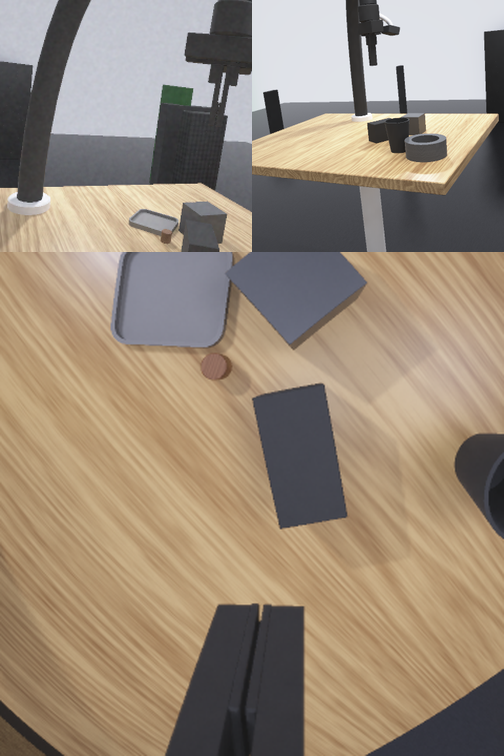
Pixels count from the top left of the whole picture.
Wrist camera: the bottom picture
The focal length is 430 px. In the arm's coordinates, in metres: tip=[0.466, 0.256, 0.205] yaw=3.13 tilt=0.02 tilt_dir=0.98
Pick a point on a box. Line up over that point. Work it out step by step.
Box: at (300, 455)
Going straight down, the gripper lands at: (292, 471)
Gap right in the image ≈ 0.005 m
Gap up in the image ≈ 0.011 m
Image right, in the arm's axes = (cos(yaw), sin(yaw)) = (cos(3.13), sin(3.13)) = (-1.000, 0.012)
Image up, in the arm's axes = (-sin(yaw), cos(yaw)) = (-0.012, -1.000)
Move = gap right · image right + gap up · image up = 0.005 · (-1.000, 0.012) + 0.011 · (-0.012, -1.000) = (-0.005, -0.011) m
New position = tip + move = (0.466, 0.256) + (-0.005, -0.011) = (0.461, 0.245) m
Length of the move = √((-0.005)² + (-0.011)²) = 0.012 m
Lined up before moving (within 0.02 m)? 0.012 < 0.02, so yes
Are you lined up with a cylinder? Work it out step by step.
Cylinder: at (216, 366)
Going straight down, the gripper lands at: (292, 471)
Gap right in the image ≈ -0.058 m
Gap up in the image ≈ 0.069 m
Image right, in the arm's axes = (cos(yaw), sin(yaw)) = (cos(3.13), sin(3.13)) = (-1.000, 0.012)
Image up, in the arm's axes = (-sin(yaw), cos(yaw)) = (-0.012, -1.000)
Move = gap right · image right + gap up · image up = -0.058 · (-1.000, 0.012) + 0.069 · (-0.012, -1.000) = (0.057, -0.070) m
New position = tip + move = (0.466, 0.256) + (0.057, -0.070) = (0.523, 0.186) m
Length of the move = √(0.057² + (-0.070)²) = 0.090 m
Lined up (within 0.02 m)? 0.090 ≥ 0.02, so no
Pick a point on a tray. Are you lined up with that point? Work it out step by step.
Tray: at (171, 298)
Going straight down, the gripper lands at: (292, 471)
Gap right in the image ≈ -0.098 m
Gap up in the image ≈ 0.125 m
Image right, in the arm's axes = (cos(yaw), sin(yaw)) = (cos(3.13), sin(3.13)) = (-1.000, 0.012)
Image up, in the arm's axes = (-sin(yaw), cos(yaw)) = (-0.012, -1.000)
Move = gap right · image right + gap up · image up = -0.098 · (-1.000, 0.012) + 0.125 · (-0.012, -1.000) = (0.097, -0.126) m
New position = tip + move = (0.466, 0.256) + (0.097, -0.126) = (0.563, 0.130) m
Length of the move = √(0.097² + (-0.126)²) = 0.159 m
Lined up (within 0.02 m)? 0.159 ≥ 0.02, so no
